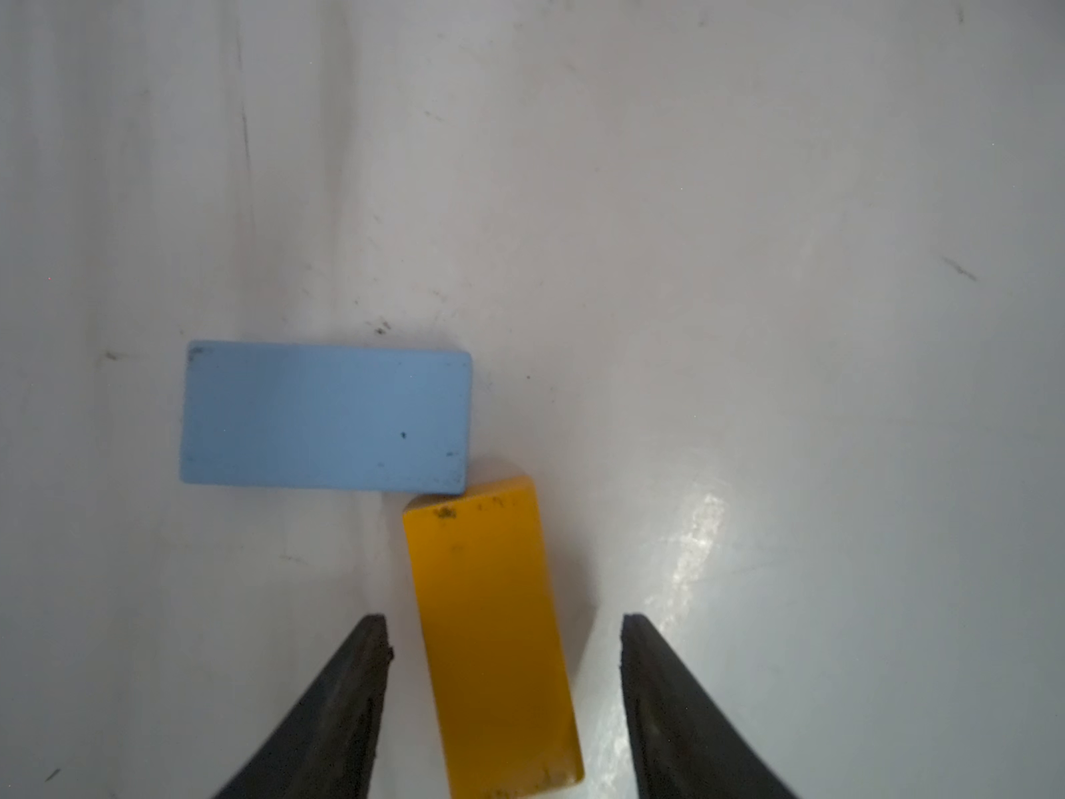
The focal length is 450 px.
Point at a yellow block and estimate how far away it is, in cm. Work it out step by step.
Pixel: (478, 558)
Endpoints: (427, 653), (557, 630)
Apparent span = √((557 - 427)² + (653 - 630)²) = 132 px
True span ≈ 2.8 cm
Distance = focal length · true span / apparent span = 450 · 2.8 / 132 = 9.5 cm
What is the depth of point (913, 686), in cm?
11.2
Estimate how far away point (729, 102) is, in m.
0.114
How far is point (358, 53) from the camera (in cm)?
11.1
